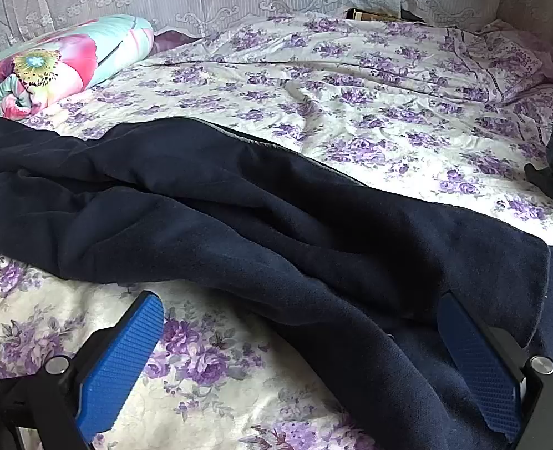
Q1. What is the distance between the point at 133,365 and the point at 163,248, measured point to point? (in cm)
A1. about 7.0 cm

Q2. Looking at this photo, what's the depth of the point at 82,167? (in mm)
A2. about 234 mm

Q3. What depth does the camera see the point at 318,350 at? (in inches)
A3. about 5.5 in

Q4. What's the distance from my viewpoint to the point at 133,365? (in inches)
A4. about 3.6 in

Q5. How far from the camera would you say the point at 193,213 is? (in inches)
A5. about 7.6 in

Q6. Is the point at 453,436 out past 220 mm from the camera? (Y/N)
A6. N

